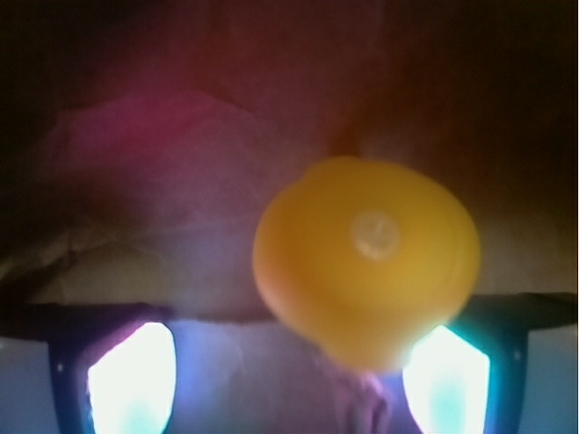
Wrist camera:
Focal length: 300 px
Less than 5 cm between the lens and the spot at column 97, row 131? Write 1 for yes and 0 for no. 0
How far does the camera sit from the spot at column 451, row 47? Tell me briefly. Approximately 8.3 cm.
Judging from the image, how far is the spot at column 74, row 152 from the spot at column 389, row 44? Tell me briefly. roughly 10.0 cm
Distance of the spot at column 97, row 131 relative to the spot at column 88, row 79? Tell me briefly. ~1.7 cm
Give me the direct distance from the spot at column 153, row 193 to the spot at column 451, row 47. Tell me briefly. Estimated: 9.9 cm.
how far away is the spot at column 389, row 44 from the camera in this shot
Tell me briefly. 8.4 cm or so.
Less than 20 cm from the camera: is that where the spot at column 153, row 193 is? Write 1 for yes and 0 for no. 1
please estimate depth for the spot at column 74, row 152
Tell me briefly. Estimated at 8.9 cm.
